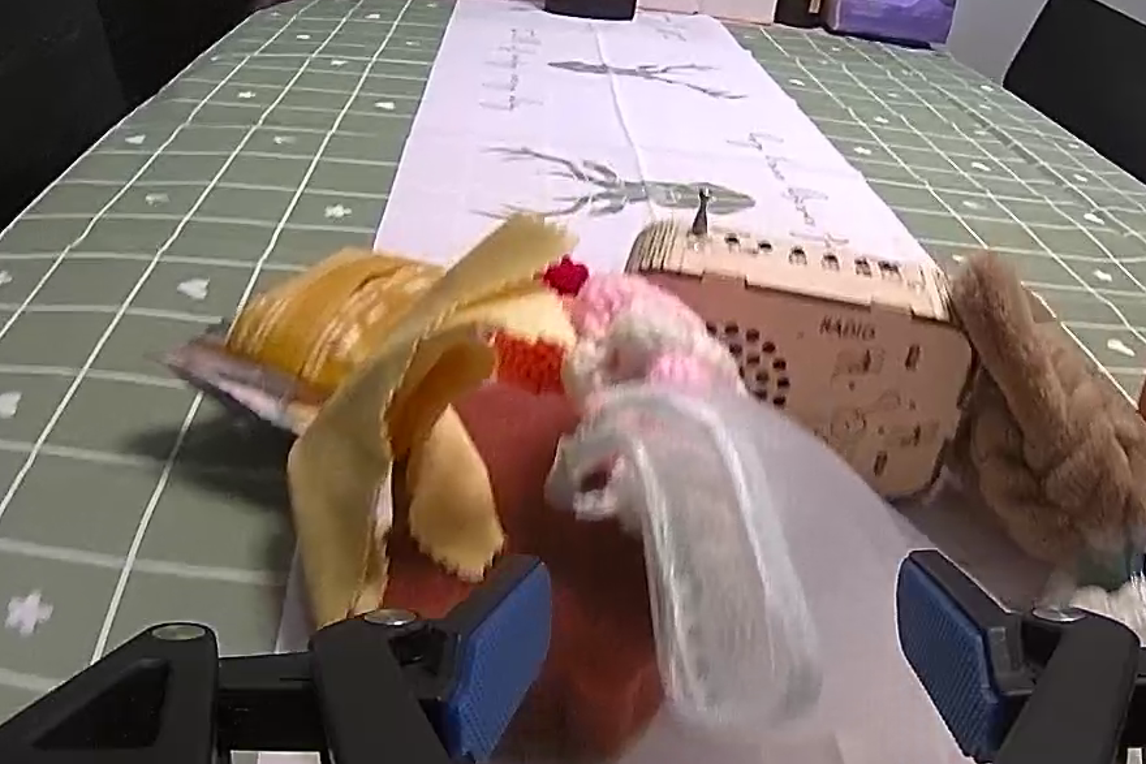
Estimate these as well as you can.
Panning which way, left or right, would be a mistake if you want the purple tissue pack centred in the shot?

left

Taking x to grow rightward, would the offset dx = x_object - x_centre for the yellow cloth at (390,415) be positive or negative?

negative

